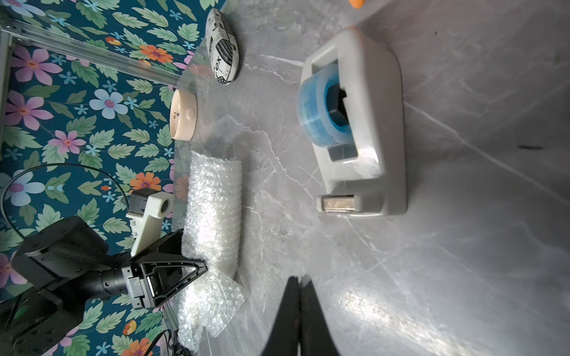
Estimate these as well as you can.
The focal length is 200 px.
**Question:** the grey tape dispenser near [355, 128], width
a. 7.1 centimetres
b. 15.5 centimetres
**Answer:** a.

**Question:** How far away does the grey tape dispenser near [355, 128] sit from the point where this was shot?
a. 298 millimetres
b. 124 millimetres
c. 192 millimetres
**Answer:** b.

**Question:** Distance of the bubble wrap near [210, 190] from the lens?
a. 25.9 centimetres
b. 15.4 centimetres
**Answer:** a.

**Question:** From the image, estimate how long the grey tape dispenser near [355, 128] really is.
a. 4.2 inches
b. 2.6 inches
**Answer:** a.

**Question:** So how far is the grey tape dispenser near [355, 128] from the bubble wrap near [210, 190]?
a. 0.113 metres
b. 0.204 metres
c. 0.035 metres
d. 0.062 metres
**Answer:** b.

